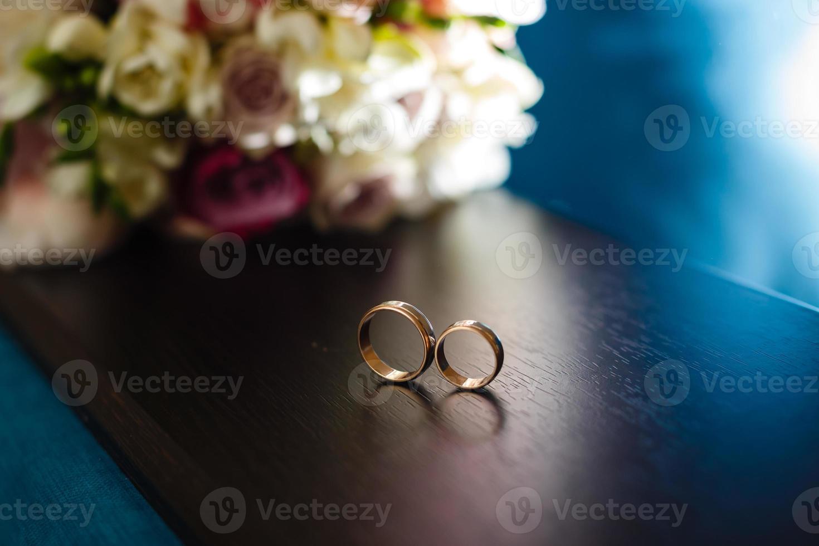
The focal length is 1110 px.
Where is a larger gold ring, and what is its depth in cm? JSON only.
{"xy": [418, 326], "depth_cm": 33.0}
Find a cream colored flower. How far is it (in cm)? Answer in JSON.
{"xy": [360, 189], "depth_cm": 43.6}
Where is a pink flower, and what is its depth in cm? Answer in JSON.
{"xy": [242, 190], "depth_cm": 41.9}
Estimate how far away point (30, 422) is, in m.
0.345
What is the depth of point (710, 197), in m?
0.397
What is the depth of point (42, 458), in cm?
33.0
